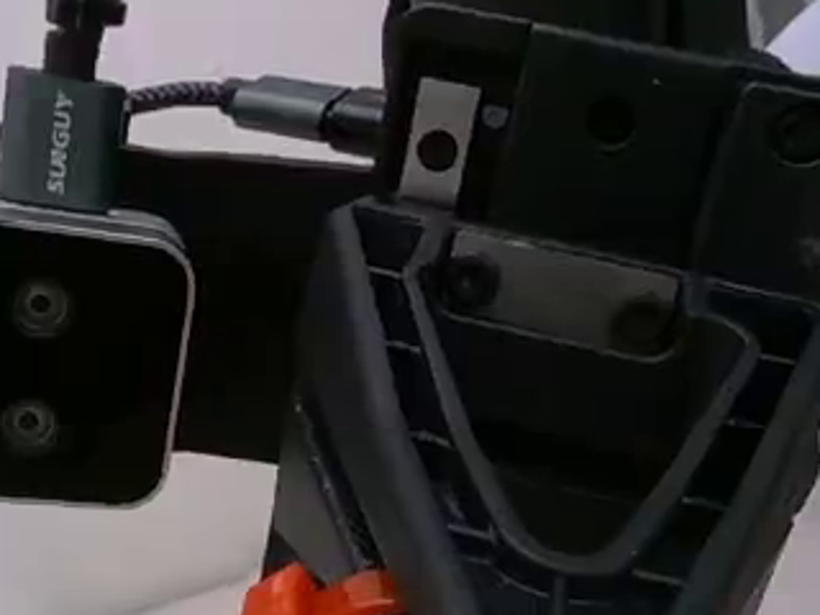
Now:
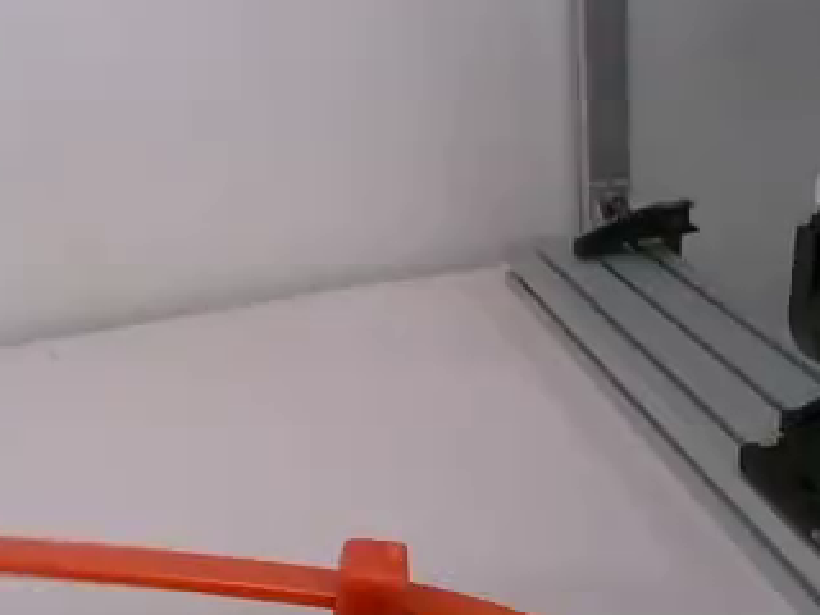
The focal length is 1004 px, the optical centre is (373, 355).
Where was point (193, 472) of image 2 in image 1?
out of view
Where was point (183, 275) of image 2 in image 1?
hidden
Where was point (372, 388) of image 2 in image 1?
hidden
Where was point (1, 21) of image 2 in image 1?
hidden
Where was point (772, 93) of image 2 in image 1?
out of view
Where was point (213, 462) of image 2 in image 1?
out of view
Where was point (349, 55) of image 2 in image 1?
hidden
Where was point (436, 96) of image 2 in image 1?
hidden
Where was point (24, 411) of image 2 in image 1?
out of view
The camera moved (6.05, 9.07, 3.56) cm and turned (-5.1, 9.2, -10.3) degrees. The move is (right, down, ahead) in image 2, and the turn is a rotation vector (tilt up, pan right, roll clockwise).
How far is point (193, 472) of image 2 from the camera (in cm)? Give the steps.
Match in image 1: out of view, so can't triangulate
Depth by eye ≈ 65.3 cm
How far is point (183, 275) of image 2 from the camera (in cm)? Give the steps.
Match in image 1: hidden, so can't triangulate
Depth by eye ≈ 91.0 cm
